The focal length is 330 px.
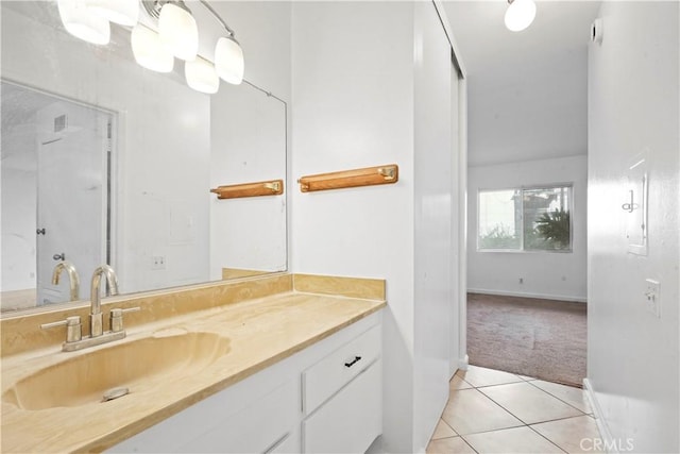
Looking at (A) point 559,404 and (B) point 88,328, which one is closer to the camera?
(B) point 88,328

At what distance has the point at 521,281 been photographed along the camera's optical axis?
19.8ft

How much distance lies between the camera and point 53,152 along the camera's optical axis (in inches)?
38.7

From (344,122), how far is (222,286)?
99cm

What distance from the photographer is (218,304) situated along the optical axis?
142cm

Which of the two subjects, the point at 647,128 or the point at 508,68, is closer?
the point at 647,128

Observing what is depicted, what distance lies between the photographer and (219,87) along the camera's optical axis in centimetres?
149

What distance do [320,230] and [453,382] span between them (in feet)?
5.50

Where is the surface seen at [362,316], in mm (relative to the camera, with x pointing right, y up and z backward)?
(94, -368, -1345)

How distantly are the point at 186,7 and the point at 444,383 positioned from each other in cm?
238

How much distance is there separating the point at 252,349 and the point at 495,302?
5.49 m

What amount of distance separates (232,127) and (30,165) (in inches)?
31.7

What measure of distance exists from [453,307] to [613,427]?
43.2 inches

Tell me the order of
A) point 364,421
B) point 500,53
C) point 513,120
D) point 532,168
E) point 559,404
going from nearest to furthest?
1. point 364,421
2. point 559,404
3. point 500,53
4. point 513,120
5. point 532,168

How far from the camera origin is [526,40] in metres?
2.47

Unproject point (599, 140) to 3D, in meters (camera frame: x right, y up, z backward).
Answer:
(1.54, 0.51, -1.93)

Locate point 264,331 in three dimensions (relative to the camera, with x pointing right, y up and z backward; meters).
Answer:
(-0.26, -0.35, -1.10)

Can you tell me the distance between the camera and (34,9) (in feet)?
3.09

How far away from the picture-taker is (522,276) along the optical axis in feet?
19.8

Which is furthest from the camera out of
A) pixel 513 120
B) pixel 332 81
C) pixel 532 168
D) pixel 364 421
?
pixel 532 168

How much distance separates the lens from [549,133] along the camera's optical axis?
14.6 feet

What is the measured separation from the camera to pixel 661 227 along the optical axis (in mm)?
998

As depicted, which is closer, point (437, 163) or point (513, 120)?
point (437, 163)
